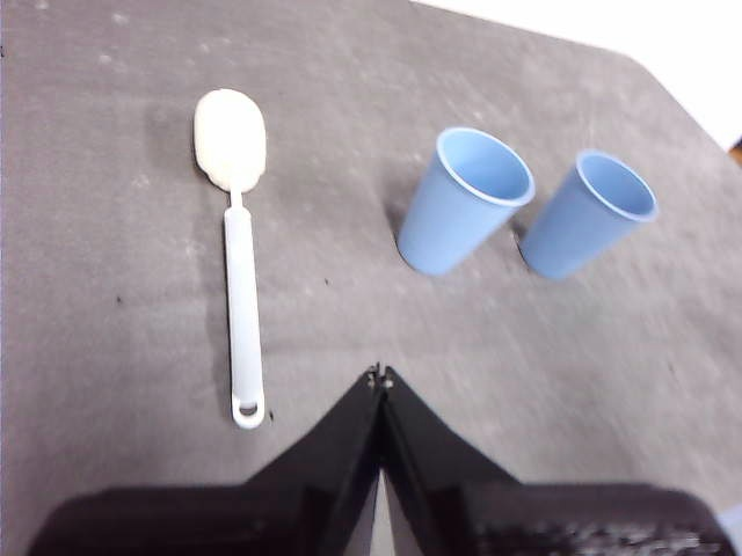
what's the in-plane offset to the handle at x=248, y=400 from the tool tip's line
A) 8.1 cm left, 11.2 cm down
B) 8.1 cm left, 11.2 cm up
C) 8.1 cm right, 11.2 cm down
D) 8.1 cm right, 11.2 cm up

A

The cup at x=444, y=213 within 60 cm of the fingers' ends?
A) No
B) Yes

B

The handle: how far in front of the fingers, along the direction the hand points?
A) 8.9 cm
B) 4.9 cm
C) 29.9 cm
D) 16.4 cm

D

